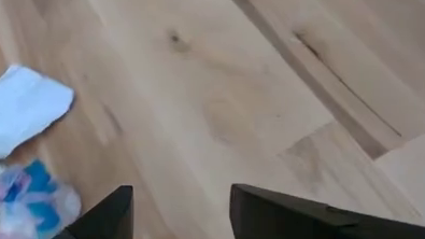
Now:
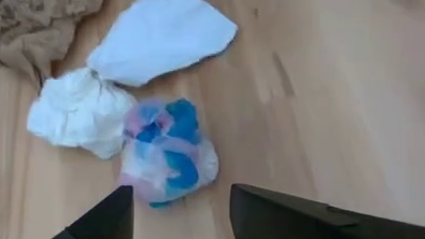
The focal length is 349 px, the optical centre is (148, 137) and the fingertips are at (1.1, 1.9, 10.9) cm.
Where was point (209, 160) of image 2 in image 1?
[69, 202]
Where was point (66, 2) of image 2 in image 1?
out of view
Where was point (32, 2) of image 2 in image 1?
out of view
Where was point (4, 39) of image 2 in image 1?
out of view
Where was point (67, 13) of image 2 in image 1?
out of view
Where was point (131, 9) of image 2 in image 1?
out of view
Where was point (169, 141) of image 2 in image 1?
[27, 196]
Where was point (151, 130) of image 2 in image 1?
[13, 191]
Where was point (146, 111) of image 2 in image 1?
[7, 177]
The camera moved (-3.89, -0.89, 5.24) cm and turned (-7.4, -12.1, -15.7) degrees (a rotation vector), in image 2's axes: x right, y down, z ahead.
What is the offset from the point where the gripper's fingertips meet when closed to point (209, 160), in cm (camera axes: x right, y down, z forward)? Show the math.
In image 1: (69, 202)
Lens distortion: small
Without the rotation = (69, 202) rotated by (7.4, 12.1, 15.7) degrees = (136, 143)
Parallax in x = 136 - 209 = -73 px
Pixels from centre = 136 - 148 = -12 px
Depth = (focal length * move right - pixels from centre * move ahead) / parallax = (349 * (-3.89) - (-12) * 5.24) / (-73) = (-1357.61 - (-62.88)) / (-73) = -1294.73 / (-73) = 17.7 cm
Right of the camera = (x - centre x) * depth / focal length = (209 - 148) * 17.7 / 349 = 3.1 cm
Down from the camera = (y - centre y) * depth / focal length = (160 - 137) * 17.7 / 349 = 1.2 cm
From the fingertips = (right, down, depth) - fingertips = (3.1, 1.2, 17.7) - (1.1, 1.9, 10.9) = (2.0, -0.7, 6.8) cm
If I closed now, would that point be between the fingertips? no
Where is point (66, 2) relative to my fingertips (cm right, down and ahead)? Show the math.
In image 1: out of view, so can't triangulate
Depth ≈ 26.1 cm
Right of the camera = (x - centre x) * depth / focal length = (66 - 148) * 26.1 / 349 = -6.1 cm
Down from the camera = (y - centre y) * depth / focal length = (2 - 137) * 26.1 / 349 = -10.1 cm
From the fingertips = (right, down, depth) - fingertips = (-6.1, -10.1, 26.1) - (1.1, 1.9, 10.9) = (-7.2, -12.0, 15.2) cm
If I closed now, would that point be between the fingertips? no
